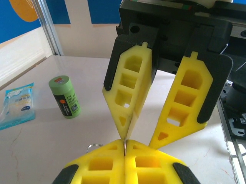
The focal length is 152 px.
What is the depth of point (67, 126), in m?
0.384
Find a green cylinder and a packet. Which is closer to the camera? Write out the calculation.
Green cylinder: pixel (65, 96), depth ≈ 35.9 cm
Packet: pixel (17, 104), depth ≈ 44.7 cm
Compare the depths: 35.9 < 44.7
Closer: green cylinder
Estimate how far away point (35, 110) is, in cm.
44.1
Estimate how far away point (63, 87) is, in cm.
34.7
